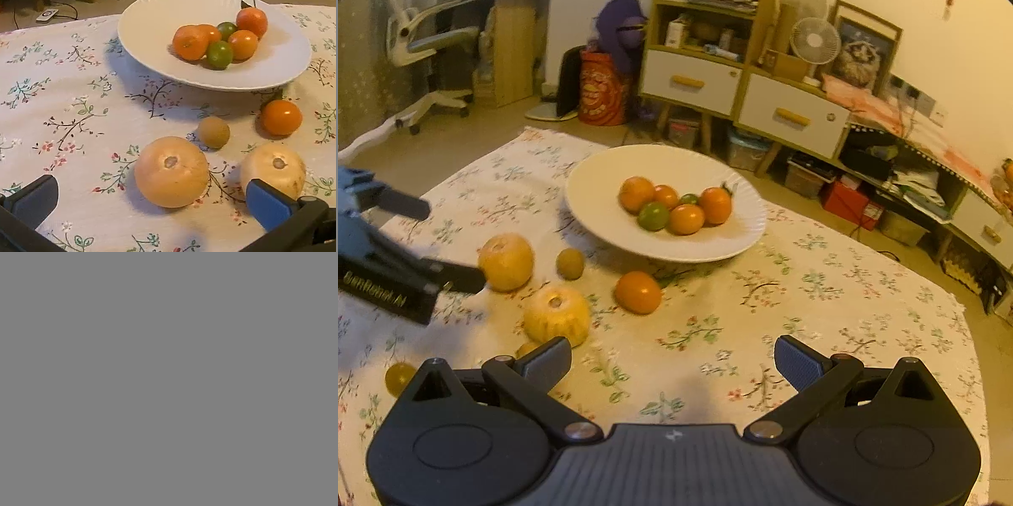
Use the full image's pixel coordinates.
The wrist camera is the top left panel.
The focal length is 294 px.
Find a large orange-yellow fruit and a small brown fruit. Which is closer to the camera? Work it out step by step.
Large orange-yellow fruit: pixel (172, 171), depth ≈ 18.6 cm
Small brown fruit: pixel (214, 132), depth ≈ 23.5 cm
Compare the depths: 18.6 < 23.5
Closer to the camera: large orange-yellow fruit
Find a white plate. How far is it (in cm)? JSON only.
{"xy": [153, 27], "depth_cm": 33.5}
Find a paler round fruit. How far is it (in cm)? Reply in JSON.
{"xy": [273, 168], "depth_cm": 19.0}
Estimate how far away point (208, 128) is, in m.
0.237
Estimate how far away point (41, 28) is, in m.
0.392
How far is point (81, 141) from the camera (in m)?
0.250
